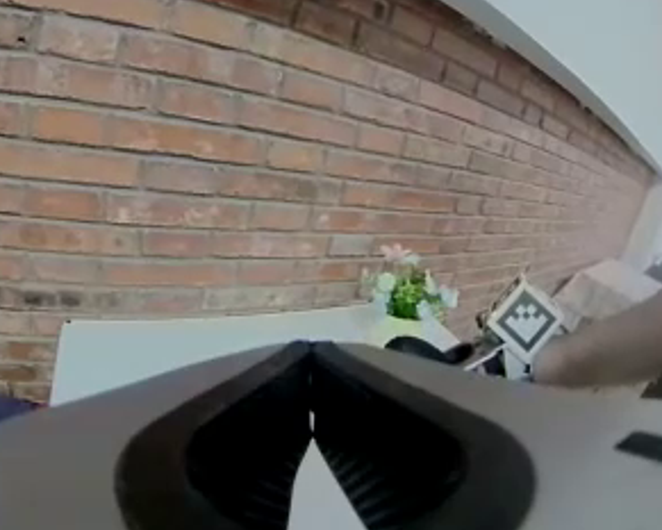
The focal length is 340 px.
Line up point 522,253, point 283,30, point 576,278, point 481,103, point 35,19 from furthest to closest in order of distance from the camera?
point 576,278 → point 522,253 → point 481,103 → point 283,30 → point 35,19

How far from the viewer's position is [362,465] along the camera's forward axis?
0.099m

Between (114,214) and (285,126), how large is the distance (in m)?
0.313

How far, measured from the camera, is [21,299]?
45.6 centimetres

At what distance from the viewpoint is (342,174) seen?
64.6 centimetres

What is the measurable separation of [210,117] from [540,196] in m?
1.152

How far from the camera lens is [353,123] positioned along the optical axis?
60.0cm

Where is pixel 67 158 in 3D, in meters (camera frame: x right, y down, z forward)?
(-0.375, -0.135, 0.391)

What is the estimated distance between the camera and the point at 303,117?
543 mm

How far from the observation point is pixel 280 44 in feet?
1.496

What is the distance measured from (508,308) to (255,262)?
437 mm

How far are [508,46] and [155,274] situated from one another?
3.083 feet

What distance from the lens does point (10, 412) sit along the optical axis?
50.3 centimetres

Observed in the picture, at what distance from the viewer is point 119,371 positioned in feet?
1.584

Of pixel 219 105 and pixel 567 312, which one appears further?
pixel 567 312

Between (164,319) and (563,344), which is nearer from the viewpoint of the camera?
(563,344)

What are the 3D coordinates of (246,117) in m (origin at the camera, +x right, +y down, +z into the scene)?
(-0.132, -0.230, 0.495)

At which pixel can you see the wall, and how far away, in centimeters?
(21, 121), 33.3 centimeters
